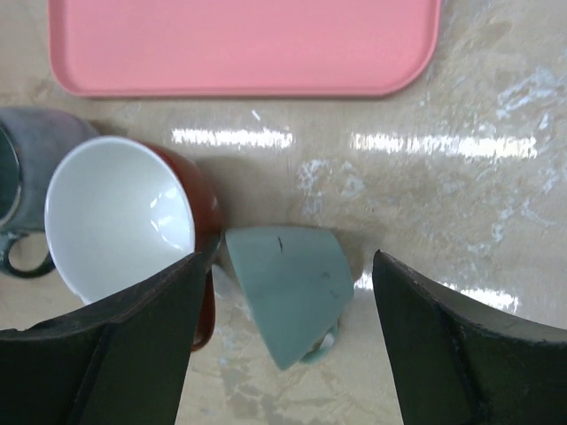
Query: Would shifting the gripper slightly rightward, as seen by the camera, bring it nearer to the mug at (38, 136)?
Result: no
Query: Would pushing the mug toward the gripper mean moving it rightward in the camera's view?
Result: yes
